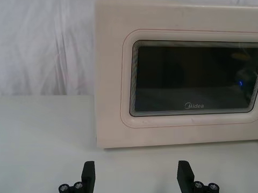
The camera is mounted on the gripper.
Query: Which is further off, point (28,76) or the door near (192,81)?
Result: point (28,76)
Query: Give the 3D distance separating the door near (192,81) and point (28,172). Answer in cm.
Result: 30.0
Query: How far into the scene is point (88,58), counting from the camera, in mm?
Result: 660
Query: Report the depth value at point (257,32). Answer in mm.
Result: 326
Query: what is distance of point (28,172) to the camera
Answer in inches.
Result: 12.9
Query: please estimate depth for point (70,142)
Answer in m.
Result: 0.408
